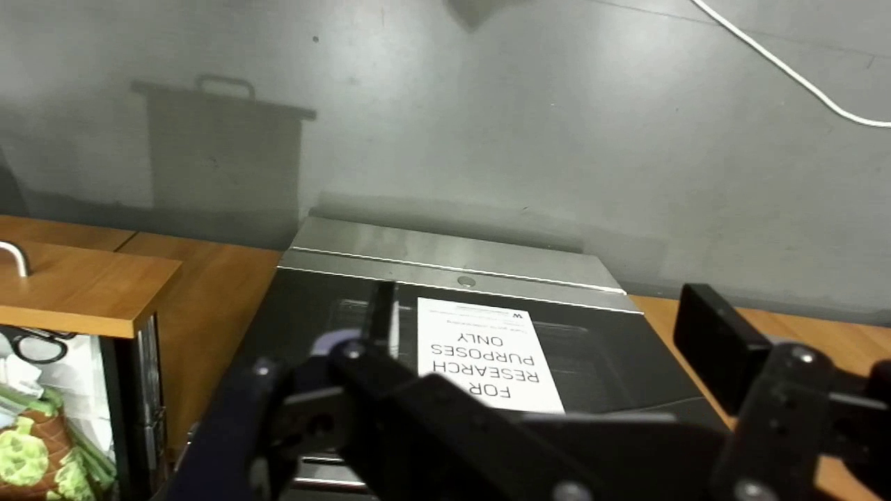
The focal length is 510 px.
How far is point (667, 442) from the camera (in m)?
0.091
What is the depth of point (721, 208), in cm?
136.2
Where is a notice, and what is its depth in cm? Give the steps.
Location: (491, 358)
Edges: (417, 347), (547, 363)
Size in pixels = √((547 − 417)² + (363 − 347)²) = 131 px
Actual size ≈ 21.8 cm
Distance from the camera = focal length × actual size / size in pixels = 510 × 21.8 / 131 = 84.9 cm
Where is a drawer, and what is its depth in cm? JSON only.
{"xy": [91, 284], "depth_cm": 49.2}
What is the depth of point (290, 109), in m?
1.199
